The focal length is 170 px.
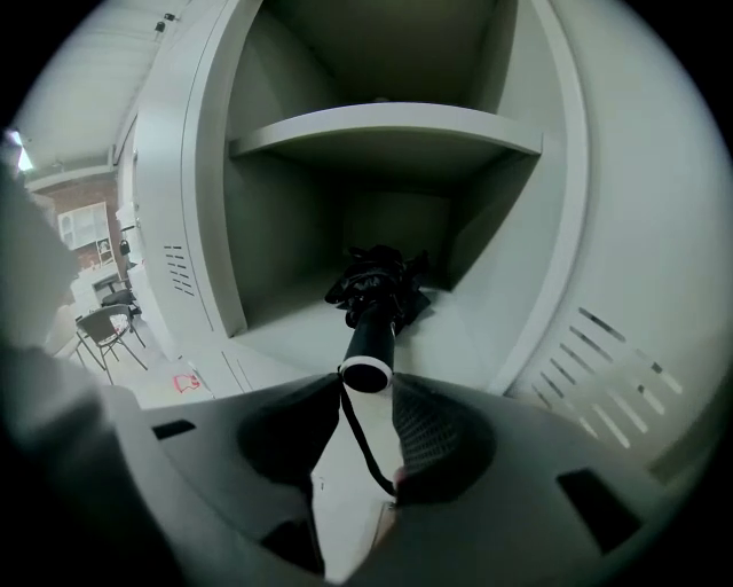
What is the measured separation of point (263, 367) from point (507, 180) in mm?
316

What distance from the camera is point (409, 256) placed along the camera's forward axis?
0.471 m

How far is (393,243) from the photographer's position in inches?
18.52

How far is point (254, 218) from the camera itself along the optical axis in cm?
18.9

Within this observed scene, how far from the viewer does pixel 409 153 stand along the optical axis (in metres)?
0.176

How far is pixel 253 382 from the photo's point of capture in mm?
183

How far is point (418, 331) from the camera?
0.206 metres

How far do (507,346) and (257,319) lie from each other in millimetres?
265

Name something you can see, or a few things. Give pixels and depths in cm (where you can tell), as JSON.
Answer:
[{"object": "black folded umbrella", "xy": [378, 284], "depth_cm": 15.8}, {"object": "shelf", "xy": [384, 120]}]

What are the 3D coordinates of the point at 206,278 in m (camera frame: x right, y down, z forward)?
(-0.152, -0.013, 0.129)

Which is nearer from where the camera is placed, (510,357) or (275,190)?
(510,357)

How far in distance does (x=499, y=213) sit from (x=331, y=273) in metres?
0.319

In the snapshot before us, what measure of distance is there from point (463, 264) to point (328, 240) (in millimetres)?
305

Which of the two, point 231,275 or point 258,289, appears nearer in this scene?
point 231,275

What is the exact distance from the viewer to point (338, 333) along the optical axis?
18.9 centimetres

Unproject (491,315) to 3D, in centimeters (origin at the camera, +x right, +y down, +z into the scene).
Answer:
(12.4, 2.4, 14.8)

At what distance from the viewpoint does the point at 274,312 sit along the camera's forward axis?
0.710ft

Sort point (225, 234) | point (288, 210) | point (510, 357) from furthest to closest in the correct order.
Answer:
point (288, 210) → point (225, 234) → point (510, 357)
